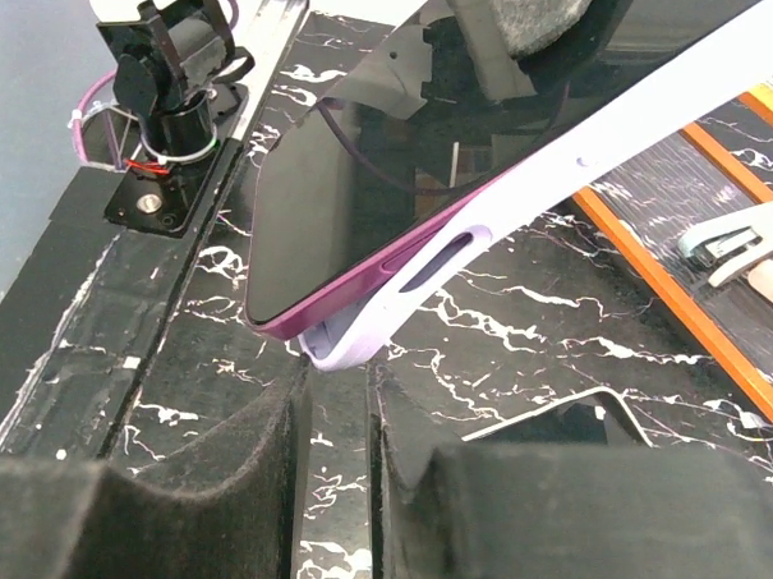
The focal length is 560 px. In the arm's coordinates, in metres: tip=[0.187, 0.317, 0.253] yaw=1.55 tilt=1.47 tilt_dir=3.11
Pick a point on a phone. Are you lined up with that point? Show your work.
Phone: pixel (336, 221)
Where the gripper would land if lowered straight down: (338, 369)
Offset right in the picture ≈ -0.003 m
Offset up in the picture ≈ 0.014 m
Picture right, in the arm's axes = (cos(yaw), sin(yaw)) = (cos(1.55), sin(1.55)) = (0.021, 1.000)
Picture up, in the arm's axes = (-sin(yaw), cos(yaw)) = (-1.000, 0.021)
Move = offset right × picture right + offset up × picture up = -0.003 × (0.021, 1.000) + 0.014 × (-1.000, 0.021) = (-0.014, -0.003) m
Goal = tip + move = (0.187, 0.317) + (-0.014, -0.003) = (0.173, 0.314) m
Distance to move = √((-0.014)² + (-0.003)²) = 0.014 m
Lined up (within 0.02 m)? 0.014 < 0.02, so yes
